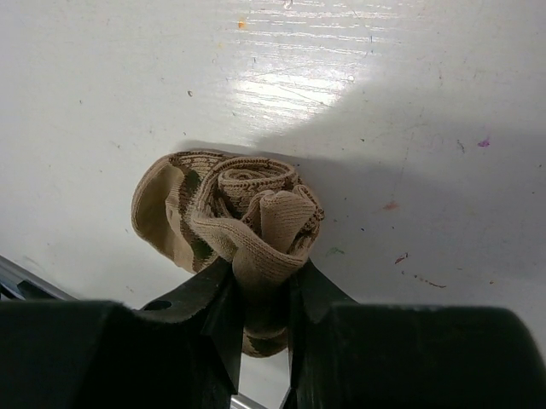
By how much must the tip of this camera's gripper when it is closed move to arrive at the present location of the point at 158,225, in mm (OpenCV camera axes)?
(-64, -5, 43)

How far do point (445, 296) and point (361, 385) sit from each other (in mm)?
140

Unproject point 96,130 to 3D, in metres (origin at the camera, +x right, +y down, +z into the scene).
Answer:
(-0.114, -0.045, 0.206)

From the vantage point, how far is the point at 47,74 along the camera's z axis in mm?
200

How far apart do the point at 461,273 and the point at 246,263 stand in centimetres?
9.3

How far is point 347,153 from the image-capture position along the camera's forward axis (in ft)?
0.443

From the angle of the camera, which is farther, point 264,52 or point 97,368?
point 264,52

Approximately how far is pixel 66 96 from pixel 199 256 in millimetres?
130

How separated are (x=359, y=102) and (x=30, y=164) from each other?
27.9cm

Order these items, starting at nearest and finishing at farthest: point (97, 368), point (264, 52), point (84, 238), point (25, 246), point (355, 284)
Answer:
point (97, 368)
point (264, 52)
point (355, 284)
point (84, 238)
point (25, 246)

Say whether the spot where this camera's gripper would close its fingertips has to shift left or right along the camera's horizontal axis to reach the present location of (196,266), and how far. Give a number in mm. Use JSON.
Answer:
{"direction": "left", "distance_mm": 41}

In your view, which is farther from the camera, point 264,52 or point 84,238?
point 84,238

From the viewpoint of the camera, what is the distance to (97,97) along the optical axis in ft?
0.621

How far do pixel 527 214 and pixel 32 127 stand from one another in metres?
0.300

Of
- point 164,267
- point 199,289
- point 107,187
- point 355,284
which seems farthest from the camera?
point 164,267

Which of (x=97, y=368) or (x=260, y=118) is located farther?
(x=260, y=118)

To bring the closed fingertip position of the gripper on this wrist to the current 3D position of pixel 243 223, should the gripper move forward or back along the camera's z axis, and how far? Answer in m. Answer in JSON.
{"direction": "back", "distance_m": 0.037}

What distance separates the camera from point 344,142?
0.133 metres

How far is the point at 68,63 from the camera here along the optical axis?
18.6 centimetres

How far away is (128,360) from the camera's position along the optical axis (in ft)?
0.101

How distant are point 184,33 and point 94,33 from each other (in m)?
0.059

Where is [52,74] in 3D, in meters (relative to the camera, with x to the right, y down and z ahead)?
(-0.136, -0.077, 0.198)

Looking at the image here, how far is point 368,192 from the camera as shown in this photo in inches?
5.51

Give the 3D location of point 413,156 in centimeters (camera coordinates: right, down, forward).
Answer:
(4.9, -1.7, 12.3)

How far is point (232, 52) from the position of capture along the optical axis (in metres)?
0.136

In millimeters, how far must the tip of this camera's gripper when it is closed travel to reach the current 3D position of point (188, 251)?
61

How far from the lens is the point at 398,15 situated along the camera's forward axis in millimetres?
102
